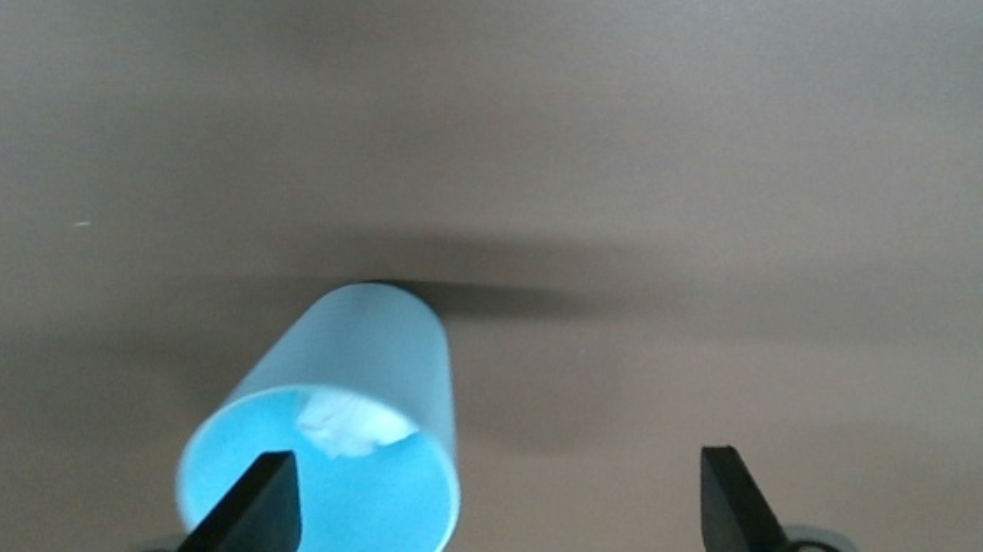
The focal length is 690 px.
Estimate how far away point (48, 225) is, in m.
0.242
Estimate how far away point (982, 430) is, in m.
0.294
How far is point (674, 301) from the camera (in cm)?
26.4
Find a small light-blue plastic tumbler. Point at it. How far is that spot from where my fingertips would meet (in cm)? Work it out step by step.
Where the fingertips would meet: pixel (502, 457), depth ≈ 16.4 cm
Small light-blue plastic tumbler: pixel (352, 391), depth ≈ 18.3 cm
Ahead = object depth - fingertip depth = 18.3 - 16.4 = 1.9 cm
Right of the fingertips ≈ -4.1 cm
Down from the fingertips ≈ -1.0 cm
Total distance = √(ahead² + right² + down²) = √(1.9² + (-4.1)² + (-1.0)²) = 4.6 cm
